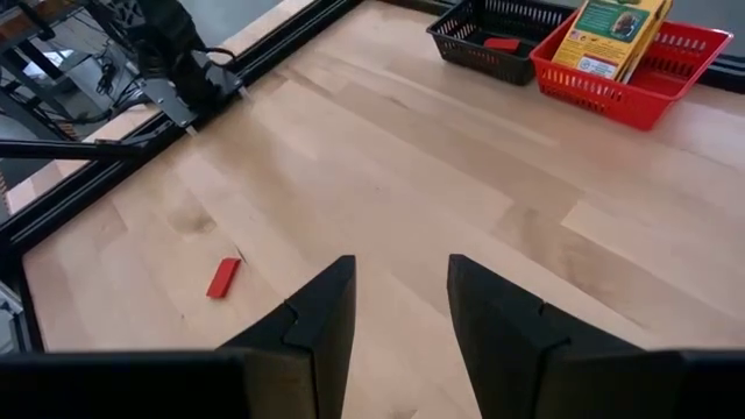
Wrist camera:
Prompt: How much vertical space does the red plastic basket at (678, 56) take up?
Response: 2.1in

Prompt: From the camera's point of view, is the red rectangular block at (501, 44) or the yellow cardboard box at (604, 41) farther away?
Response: the red rectangular block

